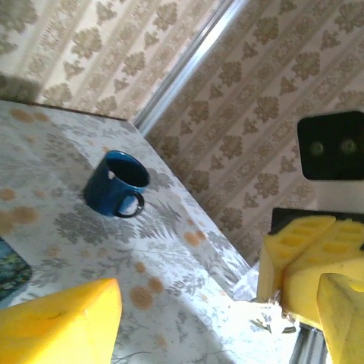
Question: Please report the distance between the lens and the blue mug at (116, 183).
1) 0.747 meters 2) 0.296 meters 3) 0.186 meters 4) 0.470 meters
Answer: 4)

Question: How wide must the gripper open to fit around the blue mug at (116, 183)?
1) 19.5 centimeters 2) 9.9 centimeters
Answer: 2)

